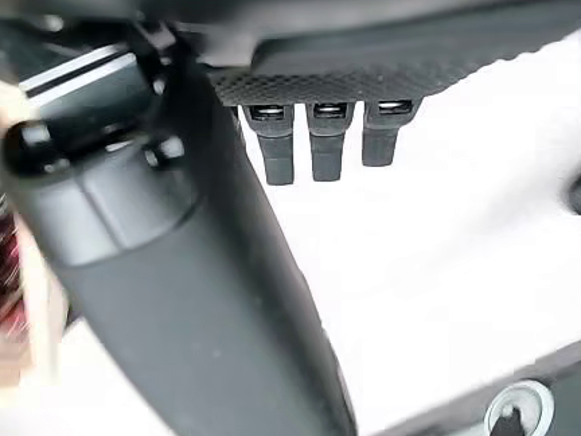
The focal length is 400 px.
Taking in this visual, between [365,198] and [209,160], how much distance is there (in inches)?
24.64

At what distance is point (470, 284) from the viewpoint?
689 millimetres

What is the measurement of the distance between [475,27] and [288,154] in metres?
0.13

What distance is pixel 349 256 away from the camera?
726 millimetres

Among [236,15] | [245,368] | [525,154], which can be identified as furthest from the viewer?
[525,154]

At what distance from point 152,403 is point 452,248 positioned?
2.175ft

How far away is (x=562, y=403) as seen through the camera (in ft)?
1.94

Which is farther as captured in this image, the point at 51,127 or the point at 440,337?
the point at 440,337

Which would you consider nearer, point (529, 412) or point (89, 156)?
point (89, 156)

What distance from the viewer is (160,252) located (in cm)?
6.0

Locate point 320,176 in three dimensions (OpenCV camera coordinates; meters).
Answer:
(0.016, -0.021, 0.214)

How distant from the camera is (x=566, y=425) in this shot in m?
0.56

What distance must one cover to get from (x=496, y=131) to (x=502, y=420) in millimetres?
451

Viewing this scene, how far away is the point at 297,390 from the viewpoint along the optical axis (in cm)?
8.7

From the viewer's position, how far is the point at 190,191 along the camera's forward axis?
0.06m

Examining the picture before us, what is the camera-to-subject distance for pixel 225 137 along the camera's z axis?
0.07 m

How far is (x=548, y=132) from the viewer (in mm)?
568

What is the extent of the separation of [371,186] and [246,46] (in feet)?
2.03

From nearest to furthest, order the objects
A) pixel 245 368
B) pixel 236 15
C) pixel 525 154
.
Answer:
pixel 236 15 < pixel 245 368 < pixel 525 154

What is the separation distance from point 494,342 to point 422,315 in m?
0.13

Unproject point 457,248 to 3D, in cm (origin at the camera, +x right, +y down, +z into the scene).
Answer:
(27.2, 5.0, 67.0)

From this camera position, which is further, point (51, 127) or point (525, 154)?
point (525, 154)

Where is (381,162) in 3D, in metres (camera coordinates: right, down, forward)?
(0.039, -0.024, 0.175)
